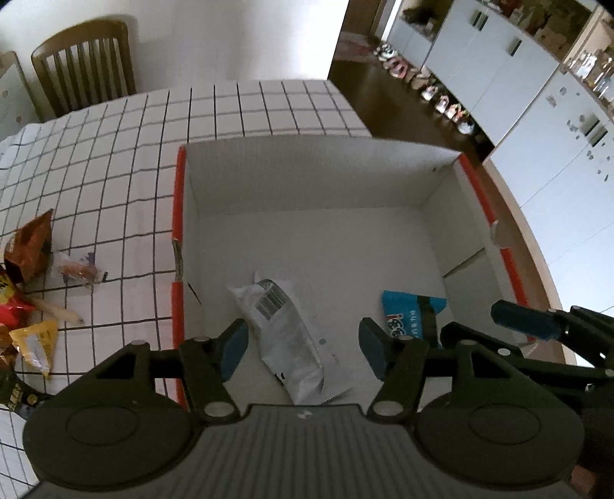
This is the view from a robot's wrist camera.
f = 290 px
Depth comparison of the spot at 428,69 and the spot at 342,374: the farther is the spot at 428,69.
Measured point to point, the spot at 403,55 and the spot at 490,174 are 4.6ft apart.
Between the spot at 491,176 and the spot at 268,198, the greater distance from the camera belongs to the spot at 491,176.
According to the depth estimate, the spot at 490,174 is 5.2ft from the camera.
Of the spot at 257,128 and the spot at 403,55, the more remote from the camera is the spot at 403,55.
